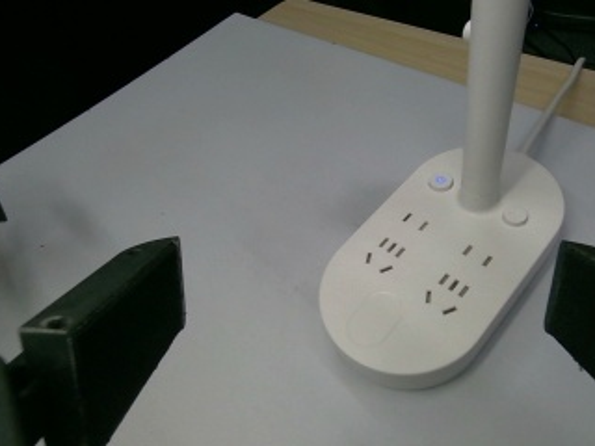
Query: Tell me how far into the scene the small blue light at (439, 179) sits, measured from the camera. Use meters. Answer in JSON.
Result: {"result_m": 0.266}
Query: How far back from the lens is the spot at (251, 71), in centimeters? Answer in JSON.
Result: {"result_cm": 48.1}
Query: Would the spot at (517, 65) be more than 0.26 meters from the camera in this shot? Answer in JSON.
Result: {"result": false}
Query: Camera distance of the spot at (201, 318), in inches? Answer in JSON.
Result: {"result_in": 11.5}
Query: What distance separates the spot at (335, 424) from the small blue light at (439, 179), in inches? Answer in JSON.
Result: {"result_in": 6.5}
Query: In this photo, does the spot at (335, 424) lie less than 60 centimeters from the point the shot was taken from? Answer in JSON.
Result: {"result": true}
